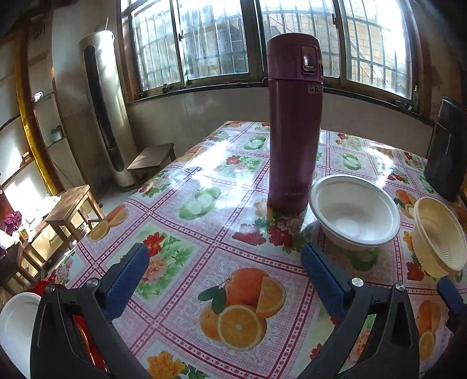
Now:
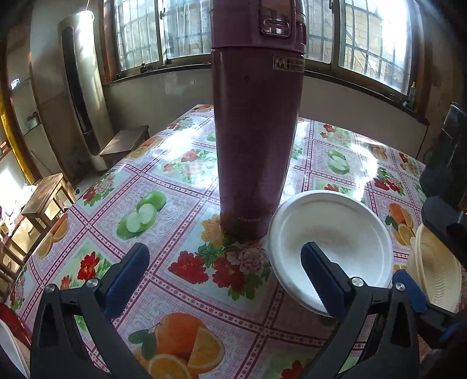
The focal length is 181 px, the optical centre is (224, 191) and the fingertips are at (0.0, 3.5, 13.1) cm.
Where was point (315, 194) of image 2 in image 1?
[337, 178]
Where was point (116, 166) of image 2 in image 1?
[168, 168]
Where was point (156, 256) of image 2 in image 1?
[220, 228]
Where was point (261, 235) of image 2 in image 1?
[300, 209]
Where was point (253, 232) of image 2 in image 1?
[295, 206]
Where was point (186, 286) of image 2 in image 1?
[248, 247]
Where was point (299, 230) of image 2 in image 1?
[327, 204]
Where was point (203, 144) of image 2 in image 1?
[241, 152]
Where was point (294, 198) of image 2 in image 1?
[323, 179]
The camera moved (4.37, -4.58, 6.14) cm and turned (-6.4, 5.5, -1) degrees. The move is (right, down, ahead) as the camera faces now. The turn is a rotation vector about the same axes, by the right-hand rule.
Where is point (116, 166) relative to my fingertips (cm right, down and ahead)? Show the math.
Match in image 1: (168, 168)
Lens distortion: too large to triangulate
Depth: about 28.4 cm
Right of the camera: about -19.6 cm
Down from the camera: about -4.5 cm
Offset = (right, down, depth) - fingertips = (-19.6, -4.5, 28.4) - (0.0, 3.5, 13.1) = (-19.6, -8.0, 15.3) cm
Would the fingertips close on that exact spot? no
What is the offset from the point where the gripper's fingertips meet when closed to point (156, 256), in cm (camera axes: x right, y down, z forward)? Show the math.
Match in image 1: (220, 228)
Lens distortion: too large to triangulate
Depth: about 17.2 cm
Right of the camera: about -7.1 cm
Down from the camera: about 6.8 cm
Offset = (right, down, depth) - fingertips = (-7.1, 6.8, 17.2) - (0.0, 3.5, 13.1) = (-7.1, 3.3, 4.1) cm
Would the fingertips close on that exact spot? no
